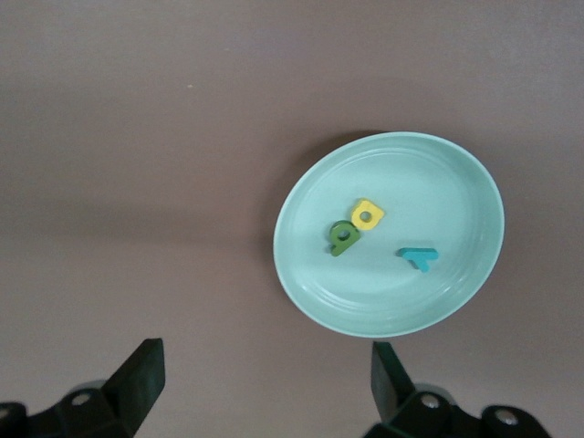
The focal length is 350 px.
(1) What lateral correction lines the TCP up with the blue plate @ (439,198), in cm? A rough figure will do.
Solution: 14 centimetres to the right
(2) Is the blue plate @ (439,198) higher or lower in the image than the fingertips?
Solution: higher
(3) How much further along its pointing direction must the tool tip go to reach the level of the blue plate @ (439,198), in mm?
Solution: 154 millimetres
